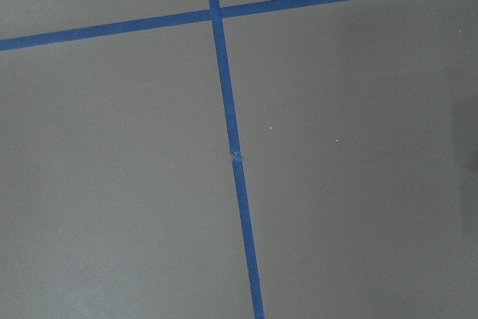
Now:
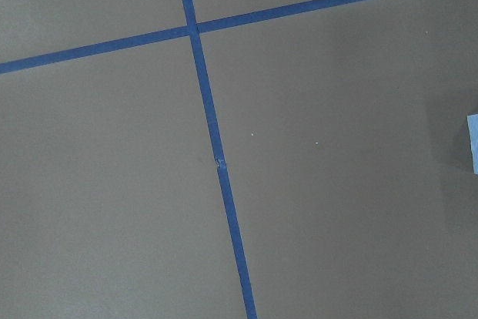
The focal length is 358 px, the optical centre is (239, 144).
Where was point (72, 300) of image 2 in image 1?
[78, 286]
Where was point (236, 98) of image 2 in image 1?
[257, 89]
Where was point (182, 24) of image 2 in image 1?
[205, 7]
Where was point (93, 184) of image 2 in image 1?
[104, 170]
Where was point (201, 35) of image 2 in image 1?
[224, 20]
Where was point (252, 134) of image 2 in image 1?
[270, 127]
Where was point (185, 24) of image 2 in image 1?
[207, 7]
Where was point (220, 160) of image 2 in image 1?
[236, 153]
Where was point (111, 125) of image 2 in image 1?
[125, 110]
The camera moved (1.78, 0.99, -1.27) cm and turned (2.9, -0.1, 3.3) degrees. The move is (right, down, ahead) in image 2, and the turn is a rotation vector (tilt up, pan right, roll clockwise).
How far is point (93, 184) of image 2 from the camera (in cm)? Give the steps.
Same point in image 1: (104, 170)
Lens distortion: small
With the camera's turn undone = (104, 170) rotated by (-2.9, 0.1, -3.3) degrees = (106, 196)
Parallax in x = 106 − 93 = 13 px
Pixels from centre = 106 − 239 = -133 px
Depth = (focal length × move right − pixels from centre × move ahead) / parallax = (358 × 1.78 − (-133) × (-1.27)) / 13 = (637.24 − 168.91) / 13 = 468.33 / 13 = 36.0 cm
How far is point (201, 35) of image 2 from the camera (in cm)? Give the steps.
Same point in image 1: (224, 20)
Lens distortion: small
With the camera's turn undone = (224, 20) rotated by (-2.9, 0.1, -3.3) degrees = (218, 41)
Parallax in x = 218 − 201 = 17 px
Pixels from centre = 218 − 239 = -21 px
Depth = (focal length × move right − pixels from centre × move ahead) / parallax = (358 × 1.78 − (-21) × (-1.27)) / 17 = (637.24 − 26.67) / 17 = 610.57 / 17 = 35.9 cm
